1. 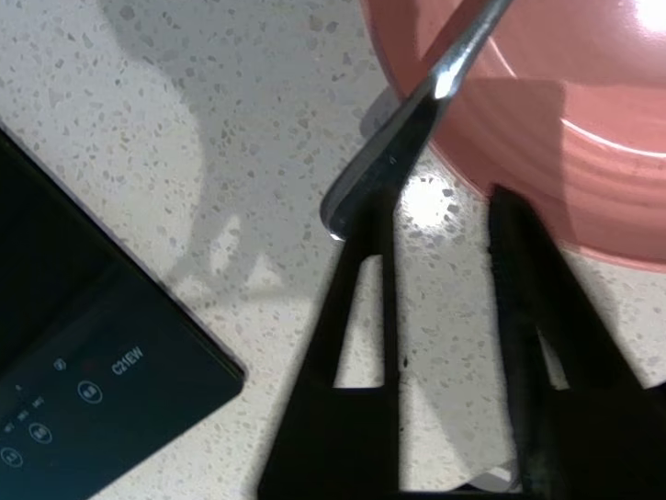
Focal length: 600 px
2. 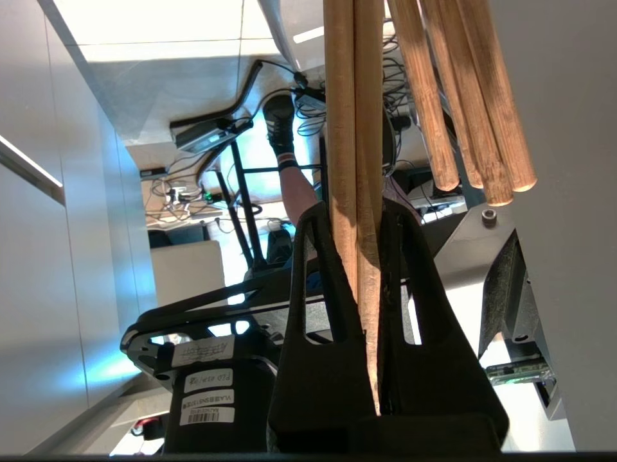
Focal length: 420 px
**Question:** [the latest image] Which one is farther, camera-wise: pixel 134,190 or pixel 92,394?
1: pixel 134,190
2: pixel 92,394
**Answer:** 1

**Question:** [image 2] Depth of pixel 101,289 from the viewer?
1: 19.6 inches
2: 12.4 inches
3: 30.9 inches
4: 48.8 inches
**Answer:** 3

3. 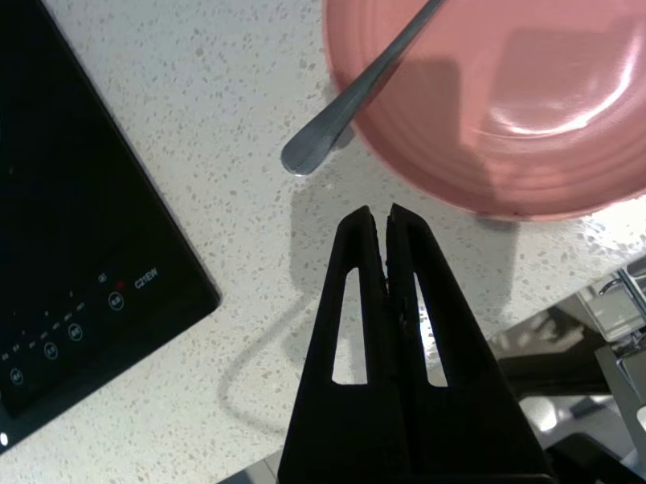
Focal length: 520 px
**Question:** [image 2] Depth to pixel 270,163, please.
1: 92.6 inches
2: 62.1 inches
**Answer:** 2

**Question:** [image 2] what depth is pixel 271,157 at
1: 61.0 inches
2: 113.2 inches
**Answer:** 1

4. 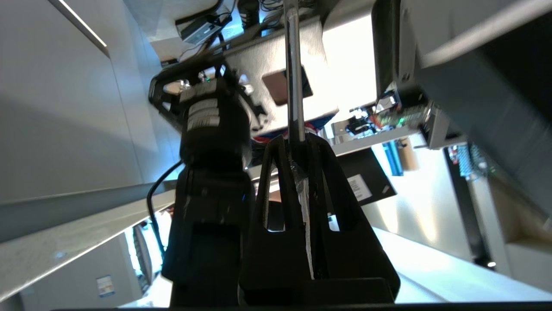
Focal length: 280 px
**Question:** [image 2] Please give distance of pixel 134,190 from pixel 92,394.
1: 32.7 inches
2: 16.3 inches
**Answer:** 1

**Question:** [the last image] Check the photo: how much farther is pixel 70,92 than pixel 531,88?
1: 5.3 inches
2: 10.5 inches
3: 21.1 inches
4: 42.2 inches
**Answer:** 2

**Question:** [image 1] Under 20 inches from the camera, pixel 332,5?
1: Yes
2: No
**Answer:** 1

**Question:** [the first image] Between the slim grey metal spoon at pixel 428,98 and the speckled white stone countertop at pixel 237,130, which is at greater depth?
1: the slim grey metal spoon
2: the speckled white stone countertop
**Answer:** 2

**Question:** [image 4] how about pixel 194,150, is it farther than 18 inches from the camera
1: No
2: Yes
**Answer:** 1

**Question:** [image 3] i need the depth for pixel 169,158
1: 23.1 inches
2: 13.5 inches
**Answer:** 2

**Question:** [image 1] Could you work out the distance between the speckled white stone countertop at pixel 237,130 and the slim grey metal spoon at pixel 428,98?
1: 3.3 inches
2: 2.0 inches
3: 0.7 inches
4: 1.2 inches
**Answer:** 1

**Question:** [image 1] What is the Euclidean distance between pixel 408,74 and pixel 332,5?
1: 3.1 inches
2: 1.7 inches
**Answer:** 2

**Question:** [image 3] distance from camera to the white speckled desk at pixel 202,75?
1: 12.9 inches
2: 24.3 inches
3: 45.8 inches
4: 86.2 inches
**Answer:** 1

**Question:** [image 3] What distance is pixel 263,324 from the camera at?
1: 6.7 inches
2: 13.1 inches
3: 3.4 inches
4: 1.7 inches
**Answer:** 2

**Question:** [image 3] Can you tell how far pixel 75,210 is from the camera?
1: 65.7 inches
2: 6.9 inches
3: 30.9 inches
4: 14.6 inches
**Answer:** 4

